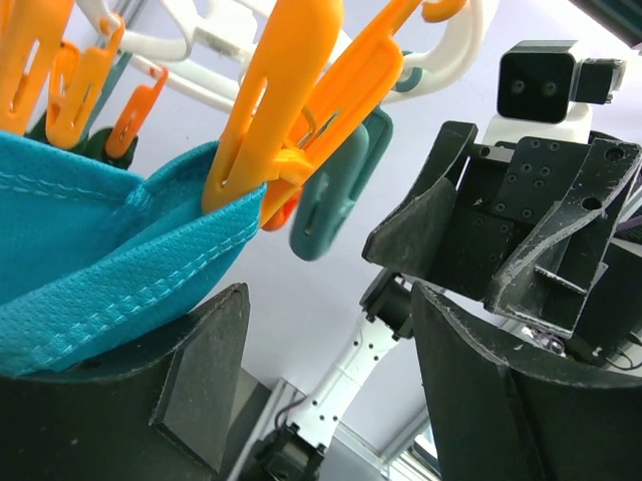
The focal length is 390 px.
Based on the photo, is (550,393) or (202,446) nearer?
(550,393)

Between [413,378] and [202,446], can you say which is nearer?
[202,446]

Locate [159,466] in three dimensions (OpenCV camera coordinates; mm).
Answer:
(-33, 45, 77)

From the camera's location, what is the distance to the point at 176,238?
91 millimetres

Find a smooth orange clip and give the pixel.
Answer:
(291,110)

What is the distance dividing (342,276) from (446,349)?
730 millimetres

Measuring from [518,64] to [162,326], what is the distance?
0.792ft

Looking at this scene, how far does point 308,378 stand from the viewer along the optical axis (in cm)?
89.3

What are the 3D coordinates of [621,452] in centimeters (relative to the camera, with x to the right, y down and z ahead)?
(3.5, 2.5, 4.6)

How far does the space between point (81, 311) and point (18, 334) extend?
0.42 inches

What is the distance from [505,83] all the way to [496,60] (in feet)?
1.759

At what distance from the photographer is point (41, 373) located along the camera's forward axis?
6.9cm

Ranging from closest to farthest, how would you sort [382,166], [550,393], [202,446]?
[550,393], [202,446], [382,166]

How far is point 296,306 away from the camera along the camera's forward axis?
85.9 centimetres

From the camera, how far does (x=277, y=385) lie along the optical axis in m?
0.889

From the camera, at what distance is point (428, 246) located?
0.230 m

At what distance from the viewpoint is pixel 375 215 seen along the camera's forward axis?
79.0 cm

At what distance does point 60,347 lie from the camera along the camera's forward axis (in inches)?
2.89
